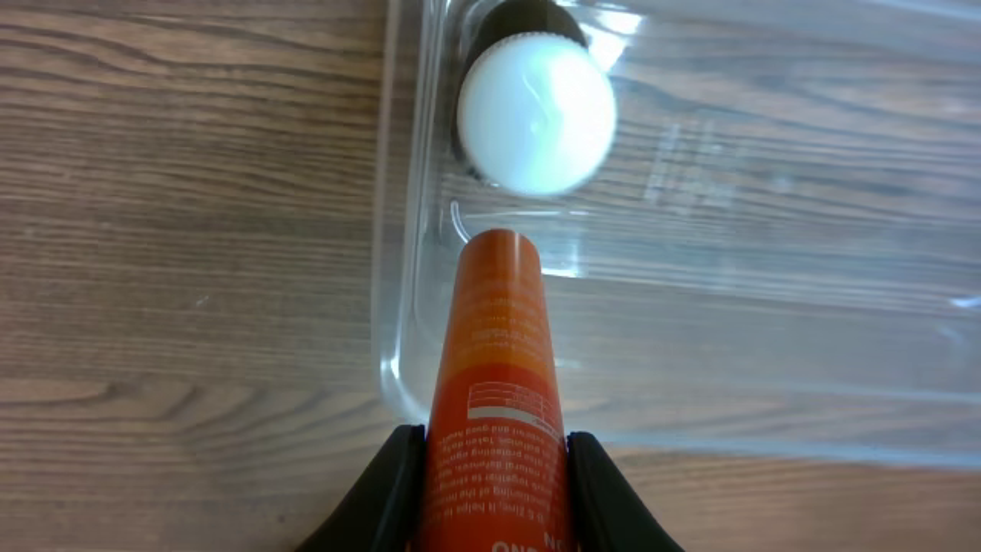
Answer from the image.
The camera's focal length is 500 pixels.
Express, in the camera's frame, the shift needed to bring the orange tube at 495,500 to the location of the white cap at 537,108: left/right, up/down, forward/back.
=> Right 0.8cm, up 6.4cm and forward 2.3cm
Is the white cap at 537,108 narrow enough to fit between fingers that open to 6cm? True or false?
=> True
